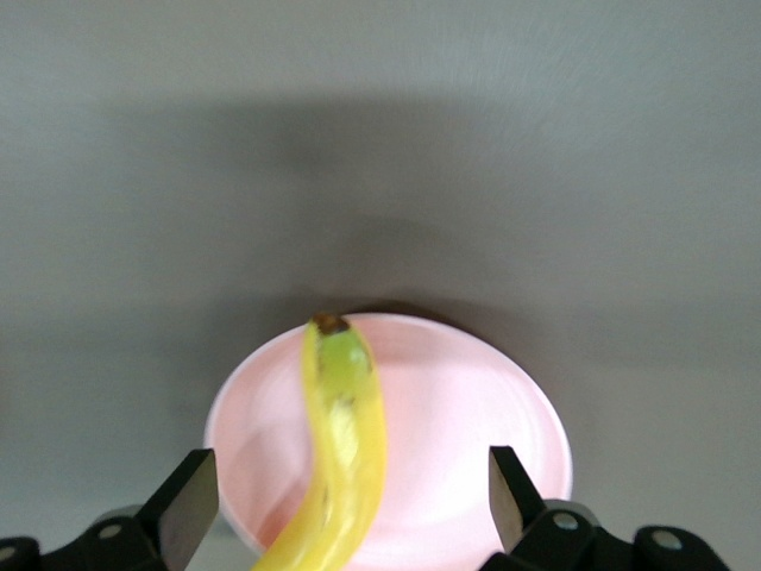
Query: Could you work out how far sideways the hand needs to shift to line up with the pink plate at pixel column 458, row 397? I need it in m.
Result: 0.051 to the right
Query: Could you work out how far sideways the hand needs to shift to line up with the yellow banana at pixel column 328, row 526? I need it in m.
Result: 0.016 to the left
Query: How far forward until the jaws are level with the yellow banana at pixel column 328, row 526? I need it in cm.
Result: 5.5
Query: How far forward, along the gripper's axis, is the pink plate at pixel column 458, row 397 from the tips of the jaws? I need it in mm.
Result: 76
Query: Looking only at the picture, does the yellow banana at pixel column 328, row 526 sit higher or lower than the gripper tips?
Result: lower
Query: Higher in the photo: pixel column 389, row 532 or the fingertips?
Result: the fingertips
